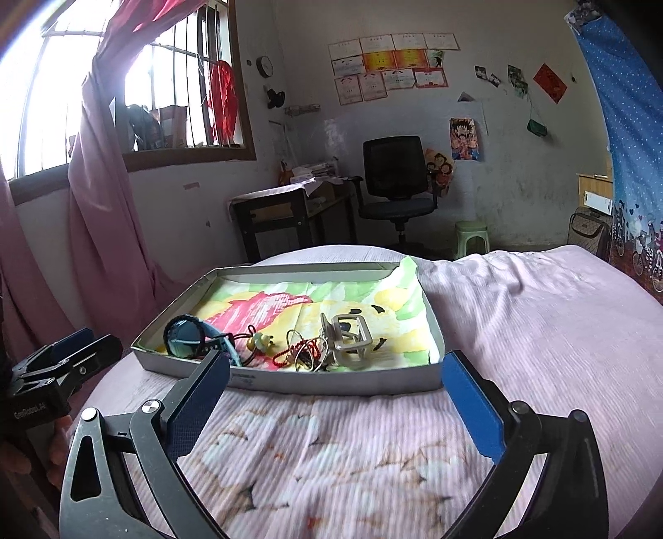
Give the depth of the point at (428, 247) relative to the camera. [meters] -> Roughly 2.11 meters from the viewpoint.
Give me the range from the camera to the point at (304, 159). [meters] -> Estimated at 2.08 meters.
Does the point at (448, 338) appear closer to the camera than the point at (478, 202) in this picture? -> yes
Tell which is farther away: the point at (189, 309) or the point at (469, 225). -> That would be the point at (469, 225).
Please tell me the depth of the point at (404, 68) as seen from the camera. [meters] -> Roughly 1.53 meters from the viewpoint.
